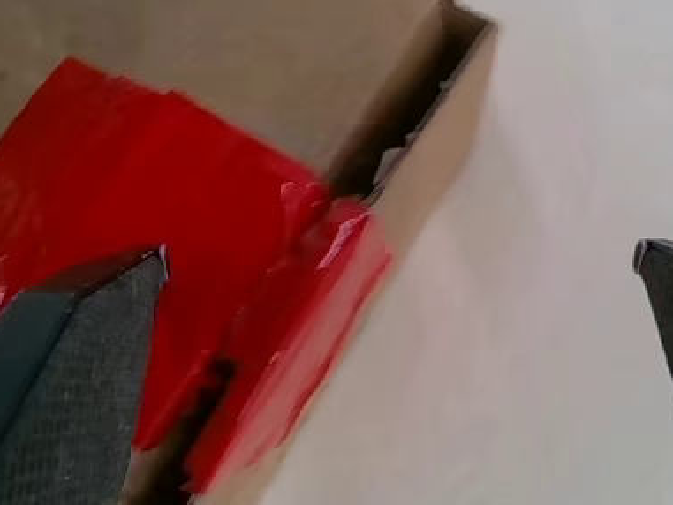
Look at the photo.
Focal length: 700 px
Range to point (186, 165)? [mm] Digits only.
116
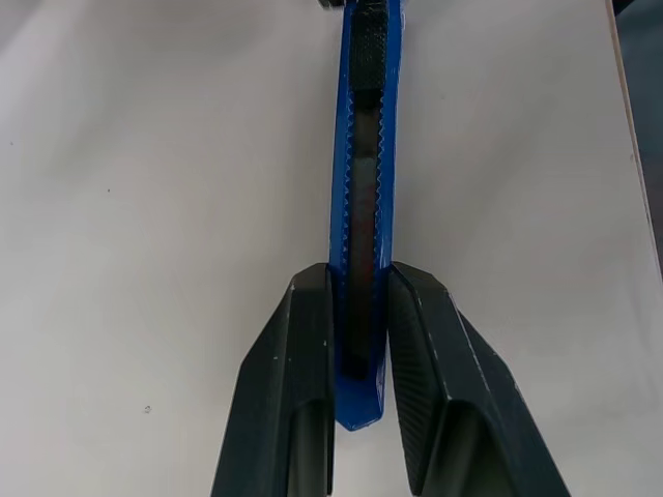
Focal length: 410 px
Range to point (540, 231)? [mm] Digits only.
110
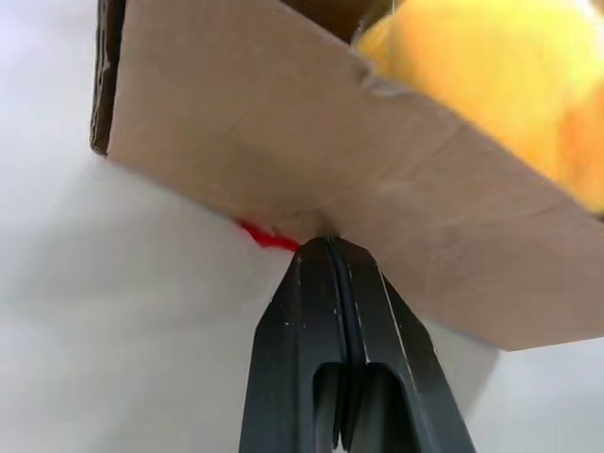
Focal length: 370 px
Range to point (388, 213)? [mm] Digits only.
82
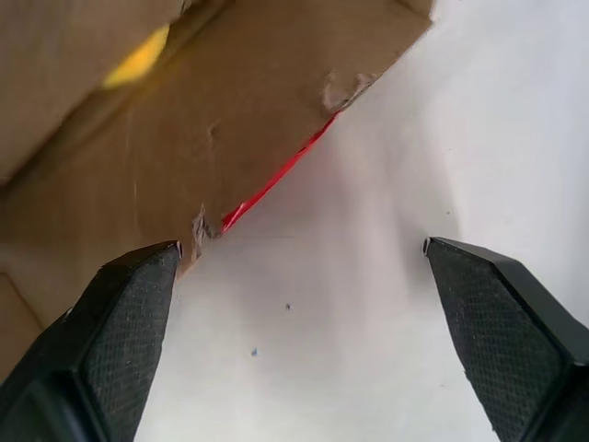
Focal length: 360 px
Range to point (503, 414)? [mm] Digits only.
68
